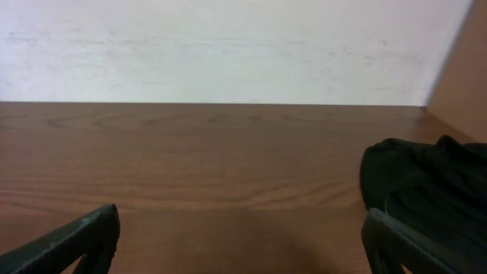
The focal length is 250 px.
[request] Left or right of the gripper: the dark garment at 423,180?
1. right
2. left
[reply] 1. right
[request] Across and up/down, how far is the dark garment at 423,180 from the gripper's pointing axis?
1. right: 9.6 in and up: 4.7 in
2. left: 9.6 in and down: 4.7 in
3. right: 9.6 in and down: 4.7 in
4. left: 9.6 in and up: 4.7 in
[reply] 3. right: 9.6 in and down: 4.7 in
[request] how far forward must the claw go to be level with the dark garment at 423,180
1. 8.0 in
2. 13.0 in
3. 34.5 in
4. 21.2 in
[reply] 1. 8.0 in
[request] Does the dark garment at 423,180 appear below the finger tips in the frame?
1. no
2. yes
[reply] 1. no
